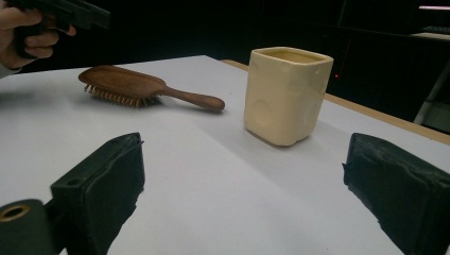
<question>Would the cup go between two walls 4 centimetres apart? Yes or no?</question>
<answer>no</answer>
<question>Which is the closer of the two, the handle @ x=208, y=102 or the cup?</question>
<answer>cup</answer>
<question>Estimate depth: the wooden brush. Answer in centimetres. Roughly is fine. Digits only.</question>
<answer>35</answer>
